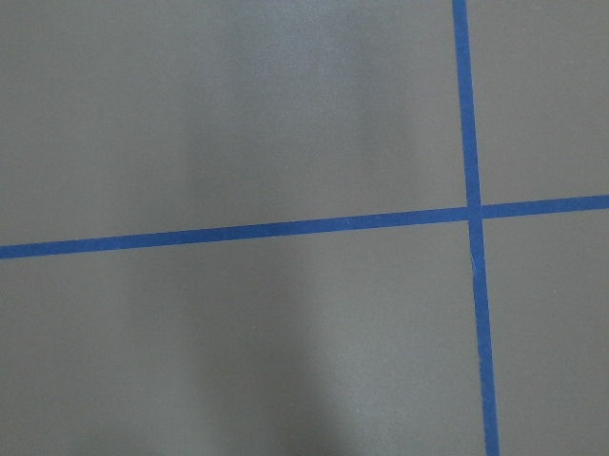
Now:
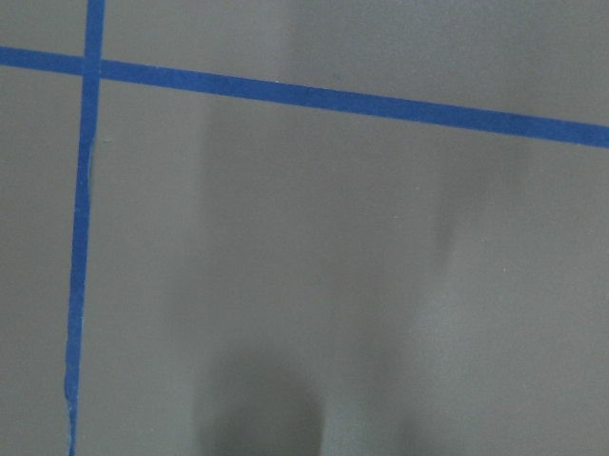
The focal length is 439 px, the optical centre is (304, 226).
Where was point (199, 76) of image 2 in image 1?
[25, 246]
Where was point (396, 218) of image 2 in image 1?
[177, 309]
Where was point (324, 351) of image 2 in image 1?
[154, 418]
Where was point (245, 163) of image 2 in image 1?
[68, 297]
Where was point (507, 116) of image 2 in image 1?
[228, 228]
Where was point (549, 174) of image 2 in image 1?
[264, 258]
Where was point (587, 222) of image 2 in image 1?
[297, 283]
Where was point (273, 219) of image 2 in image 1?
[96, 331]
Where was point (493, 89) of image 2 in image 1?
[214, 214]
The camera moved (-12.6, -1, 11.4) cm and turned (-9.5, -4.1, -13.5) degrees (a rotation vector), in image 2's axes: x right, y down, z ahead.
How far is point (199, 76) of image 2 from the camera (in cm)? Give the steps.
In image 1: (25, 246)
Lens distortion: small
With the camera's turn undone = (25, 246) rotated by (9.5, 4.1, 13.5) degrees = (74, 113)
Shift in x = 74 - 199 = -125 px
Pixels from centre = 74 - 304 = -230 px
Depth = (focal length × move right - pixels from centre × move ahead) / shift = (439 × (-12.6) - (-230) × 11.4) / (-125) = (-5531.4 - (-2622)) / (-125) = -2909.4 / (-125) = 23.3 cm
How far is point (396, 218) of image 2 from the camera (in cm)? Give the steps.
In image 1: (177, 309)
Lens distortion: small
With the camera's turn undone = (177, 309) rotated by (9.5, 4.1, 13.5) degrees = (205, 208)
Shift in x = 205 - 396 = -191 px
Pixels from centre = 205 - 304 = -99 px
Depth = (focal length × move right - pixels from centre × move ahead) / shift = (439 × (-12.6) - (-99) × 11.4) / (-191) = (-5531.4 - (-1128.6)) / (-191) = -4402.8 / (-191) = 23.1 cm
